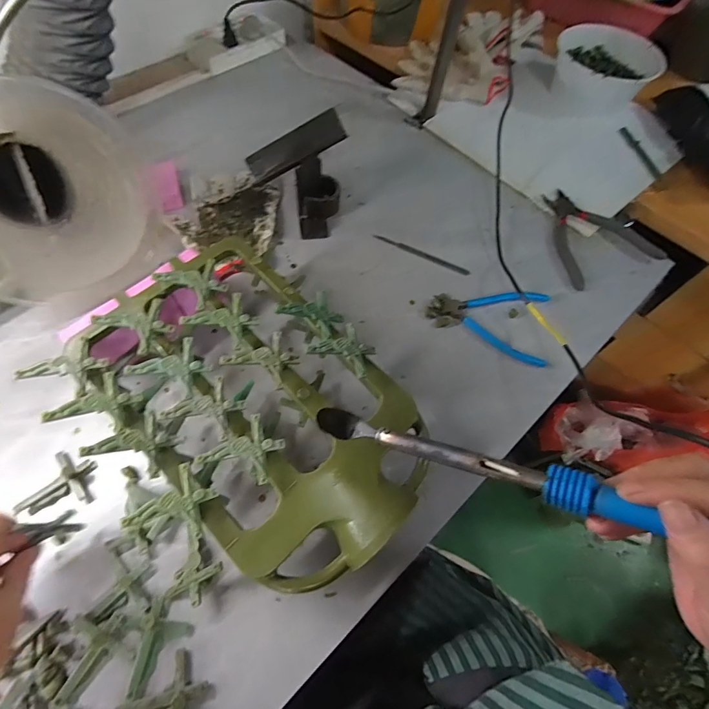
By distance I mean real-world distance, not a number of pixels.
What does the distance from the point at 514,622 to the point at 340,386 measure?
301mm

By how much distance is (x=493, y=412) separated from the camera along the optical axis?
0.439m

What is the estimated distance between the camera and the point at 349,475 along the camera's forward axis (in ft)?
1.110

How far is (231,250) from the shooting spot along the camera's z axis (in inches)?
17.07

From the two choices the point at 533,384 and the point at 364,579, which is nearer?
the point at 364,579

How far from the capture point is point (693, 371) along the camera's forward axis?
2.307 feet

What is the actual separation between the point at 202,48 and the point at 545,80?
2.132ft

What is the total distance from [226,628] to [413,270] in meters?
0.434

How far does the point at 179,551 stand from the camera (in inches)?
14.46

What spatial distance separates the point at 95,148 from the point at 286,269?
245mm

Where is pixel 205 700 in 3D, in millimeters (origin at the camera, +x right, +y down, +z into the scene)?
(-118, 273, 315)

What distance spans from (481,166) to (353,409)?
1.428 feet

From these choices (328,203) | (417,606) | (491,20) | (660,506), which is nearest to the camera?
(660,506)

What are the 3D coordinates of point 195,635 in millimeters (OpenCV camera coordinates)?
(-134, 237, 335)

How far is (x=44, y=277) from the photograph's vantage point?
480 mm

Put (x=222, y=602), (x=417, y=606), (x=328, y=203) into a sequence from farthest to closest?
(x=328, y=203), (x=417, y=606), (x=222, y=602)

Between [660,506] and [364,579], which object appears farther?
[364,579]

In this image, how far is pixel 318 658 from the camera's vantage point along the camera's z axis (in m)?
0.333

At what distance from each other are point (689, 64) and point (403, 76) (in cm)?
65.6

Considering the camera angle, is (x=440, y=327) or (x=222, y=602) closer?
(x=222, y=602)

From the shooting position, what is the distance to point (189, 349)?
366 mm

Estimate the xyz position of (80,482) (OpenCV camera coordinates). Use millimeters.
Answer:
(-267, 125, 388)

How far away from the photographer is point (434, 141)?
26.47 inches
